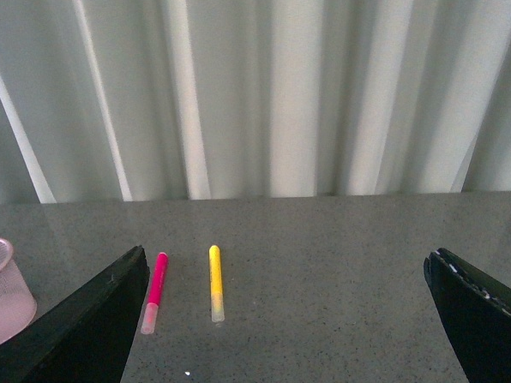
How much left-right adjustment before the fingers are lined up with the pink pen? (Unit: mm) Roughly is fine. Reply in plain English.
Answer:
About 138 mm left, I think.
